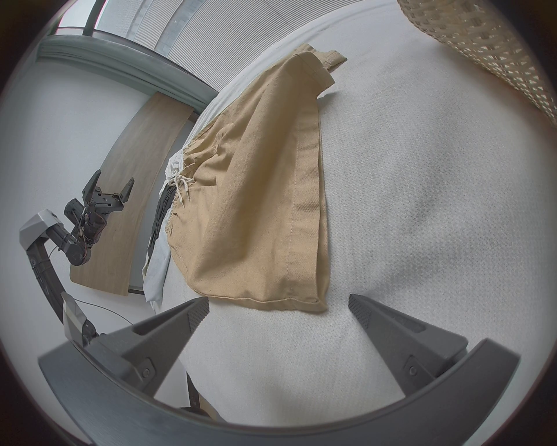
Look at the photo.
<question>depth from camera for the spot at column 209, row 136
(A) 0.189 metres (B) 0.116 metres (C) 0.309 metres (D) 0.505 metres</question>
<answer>C</answer>
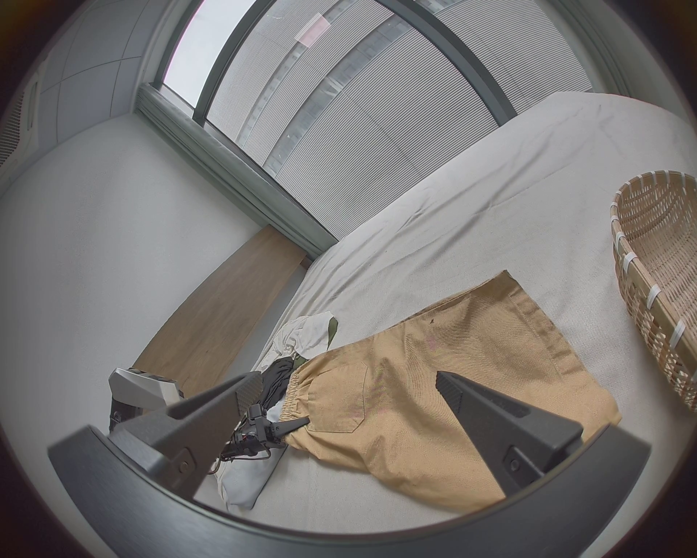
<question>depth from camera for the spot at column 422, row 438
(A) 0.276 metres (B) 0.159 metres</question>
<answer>B</answer>
